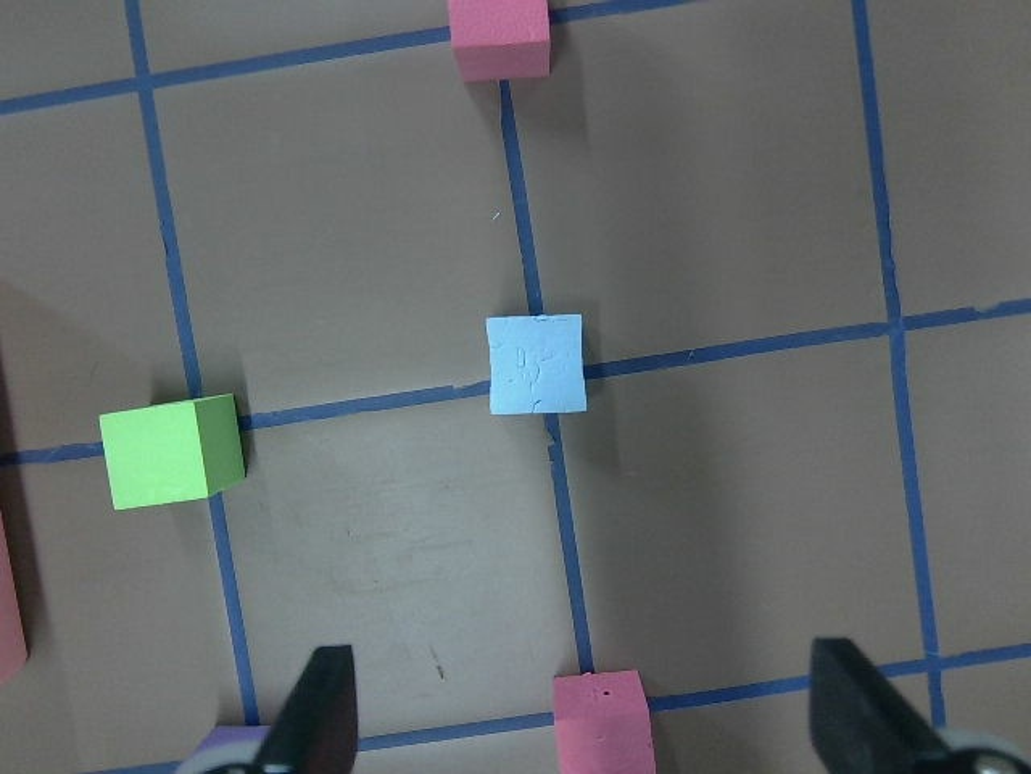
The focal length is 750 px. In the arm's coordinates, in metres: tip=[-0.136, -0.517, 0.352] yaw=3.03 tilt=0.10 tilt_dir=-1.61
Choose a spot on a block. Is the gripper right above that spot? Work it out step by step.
Block: pixel (173, 452)
Going straight down, the gripper lands at: (547, 467)
Gap right in the picture ≈ -0.231 m
Gap up in the picture ≈ 0.020 m
Picture right, in the arm's axes = (cos(yaw), sin(yaw)) = (cos(3.03), sin(3.03)) = (-0.994, 0.111)
Picture up, in the arm's axes = (-sin(yaw), cos(yaw)) = (-0.111, -0.994)
Move = gap right * picture right + gap up * picture up = -0.231 * (-0.994, 0.111) + 0.020 * (-0.111, -0.994) = (0.227, -0.046) m
New position = tip + move = (-0.136, -0.517) + (0.227, -0.046) = (0.091, -0.563) m
Length of the move = sqrt(0.227^2 + (-0.046)^2) = 0.232 m
Lined up (within 0.02 m)? 0.232 >= 0.02, so no
